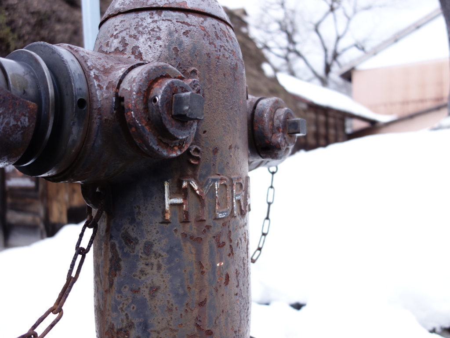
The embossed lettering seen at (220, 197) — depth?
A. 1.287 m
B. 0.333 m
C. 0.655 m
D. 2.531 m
C. 0.655 m
